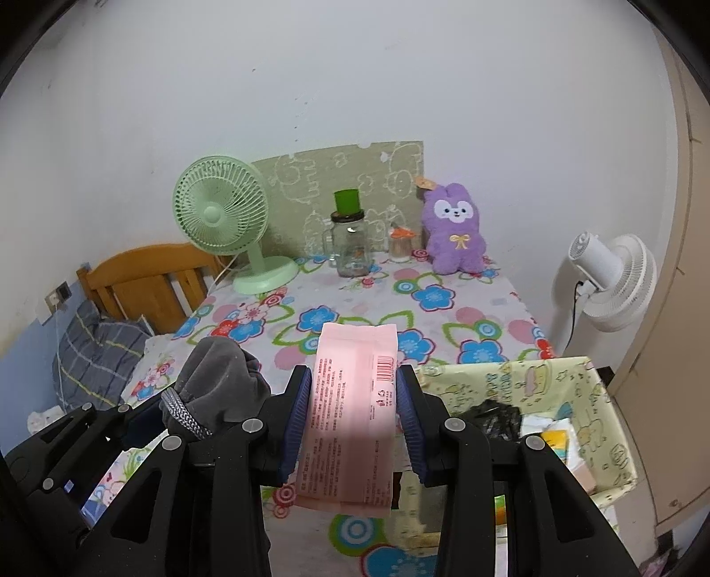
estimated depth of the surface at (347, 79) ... 19 inches
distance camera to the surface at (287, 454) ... 3 inches
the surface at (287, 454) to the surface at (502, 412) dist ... 8 inches
